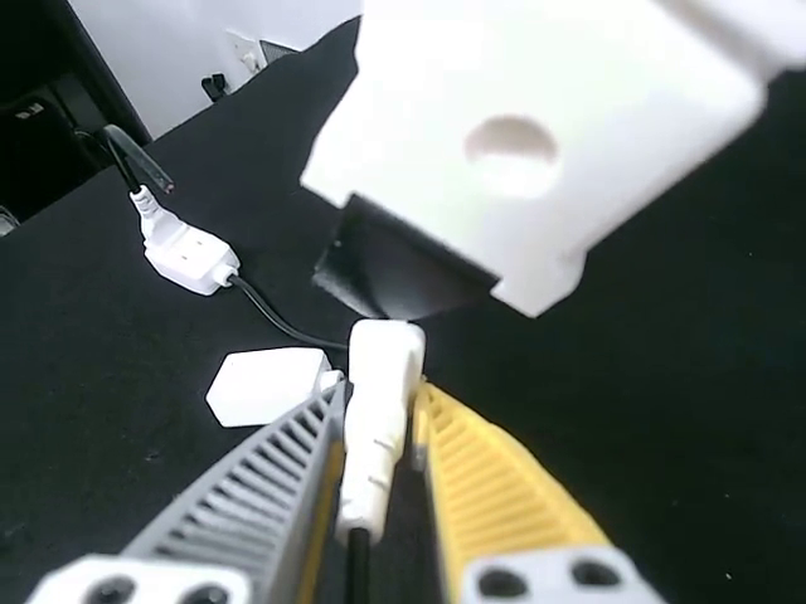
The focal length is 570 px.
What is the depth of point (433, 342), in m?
0.303
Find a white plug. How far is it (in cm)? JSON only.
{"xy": [380, 365], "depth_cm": 12.2}
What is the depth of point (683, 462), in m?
0.229
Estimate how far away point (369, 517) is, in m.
0.099
